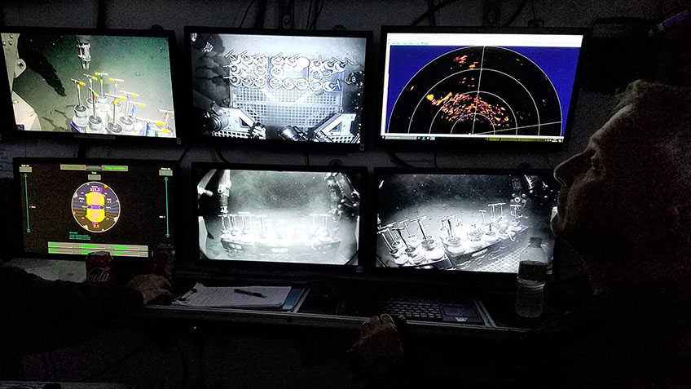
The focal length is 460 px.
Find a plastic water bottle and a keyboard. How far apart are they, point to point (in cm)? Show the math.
Plastic water bottle: pixel (531, 280), depth ≈ 118.9 cm
Keyboard: pixel (409, 306), depth ≈ 113.7 cm
Gap in the image plane ≈ 32.7 cm
Depth gap = 118.9 - 113.7 = 5.2 cm
Total distance = √(gap in the image plane² + depth gap²) = √(32.7² + 5.2²) = 33.1 cm
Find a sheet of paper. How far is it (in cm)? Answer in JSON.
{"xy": [235, 297], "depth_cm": 117.3}
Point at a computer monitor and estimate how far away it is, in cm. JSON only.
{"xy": [478, 86], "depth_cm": 121.7}
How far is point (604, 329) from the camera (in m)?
0.825
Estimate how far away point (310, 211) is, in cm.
127.1
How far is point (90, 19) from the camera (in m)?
1.340
